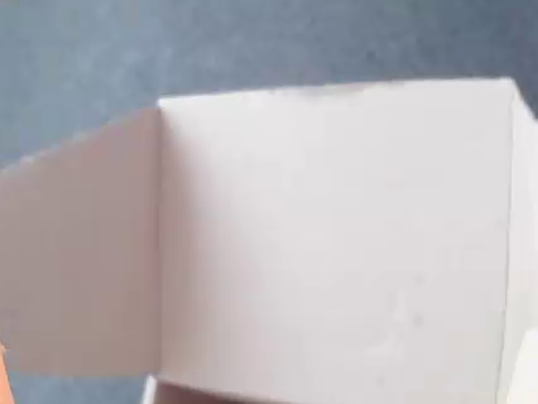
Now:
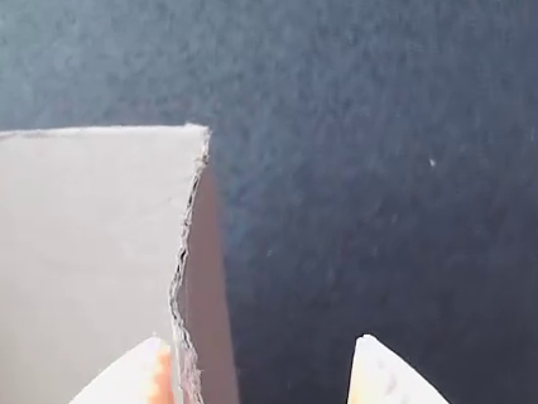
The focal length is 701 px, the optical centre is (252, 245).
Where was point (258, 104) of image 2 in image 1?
hidden
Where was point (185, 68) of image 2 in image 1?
hidden
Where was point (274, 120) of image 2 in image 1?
hidden
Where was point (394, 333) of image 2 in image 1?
out of view
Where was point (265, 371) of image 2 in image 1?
hidden
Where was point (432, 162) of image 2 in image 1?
out of view
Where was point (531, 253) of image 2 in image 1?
out of view
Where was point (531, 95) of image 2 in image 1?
out of view
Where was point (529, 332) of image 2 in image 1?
out of view
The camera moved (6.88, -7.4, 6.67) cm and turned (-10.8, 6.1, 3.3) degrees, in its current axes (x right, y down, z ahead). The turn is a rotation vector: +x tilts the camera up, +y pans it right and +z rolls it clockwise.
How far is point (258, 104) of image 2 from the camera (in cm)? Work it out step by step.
Match in image 1: hidden, so can't triangulate
Estimated depth ≈ 31.3 cm
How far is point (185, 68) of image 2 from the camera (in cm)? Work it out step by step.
Match in image 1: hidden, so can't triangulate
Estimated depth ≈ 33.2 cm
